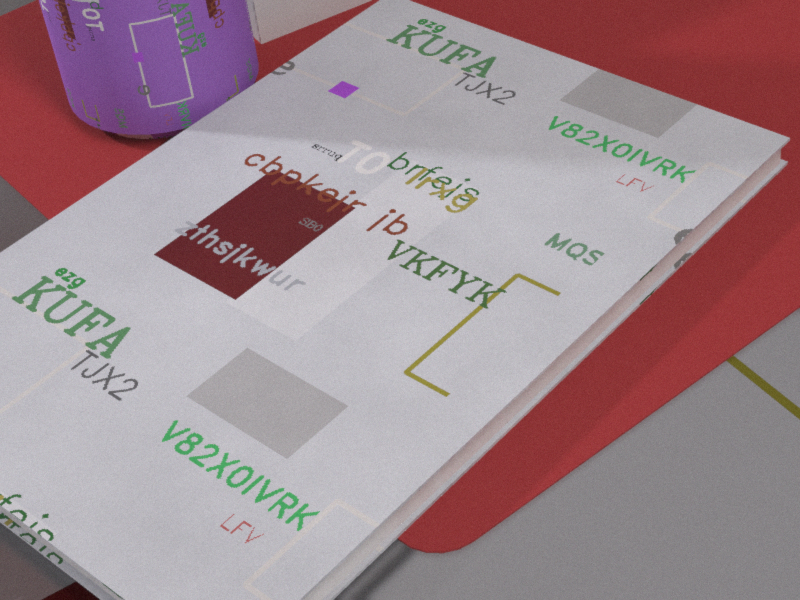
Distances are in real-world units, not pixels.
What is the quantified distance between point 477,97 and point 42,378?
0.169 metres

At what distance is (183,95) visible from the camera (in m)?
0.481

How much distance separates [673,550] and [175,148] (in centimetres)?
21.4

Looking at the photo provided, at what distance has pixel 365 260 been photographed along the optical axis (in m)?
0.422

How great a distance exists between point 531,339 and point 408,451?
4.9cm

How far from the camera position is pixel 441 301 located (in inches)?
15.98

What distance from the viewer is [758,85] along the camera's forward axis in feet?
1.591

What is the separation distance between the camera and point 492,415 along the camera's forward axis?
0.372 meters

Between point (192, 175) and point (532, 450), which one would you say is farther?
point (192, 175)

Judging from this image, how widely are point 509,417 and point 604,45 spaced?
7.14 inches

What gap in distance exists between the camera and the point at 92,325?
0.413 metres

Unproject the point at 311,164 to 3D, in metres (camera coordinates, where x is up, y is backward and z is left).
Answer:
(0.042, -0.460, 0.027)

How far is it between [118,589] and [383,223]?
0.465ft

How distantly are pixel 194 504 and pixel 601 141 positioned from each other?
176mm

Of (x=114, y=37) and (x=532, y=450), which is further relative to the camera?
(x=114, y=37)

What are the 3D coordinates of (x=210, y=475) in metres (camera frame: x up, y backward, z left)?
(-0.043, -0.366, 0.047)

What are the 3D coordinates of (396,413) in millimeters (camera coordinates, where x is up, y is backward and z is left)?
(-29, -376, 1)

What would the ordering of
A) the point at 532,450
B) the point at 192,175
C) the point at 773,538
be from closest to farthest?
the point at 773,538 → the point at 532,450 → the point at 192,175

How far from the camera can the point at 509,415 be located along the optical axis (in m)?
0.381

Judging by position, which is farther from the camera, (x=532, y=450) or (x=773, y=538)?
(x=532, y=450)

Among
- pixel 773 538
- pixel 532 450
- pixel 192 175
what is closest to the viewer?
pixel 773 538

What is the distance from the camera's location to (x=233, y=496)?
1.181ft

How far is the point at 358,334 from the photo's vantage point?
0.399 m
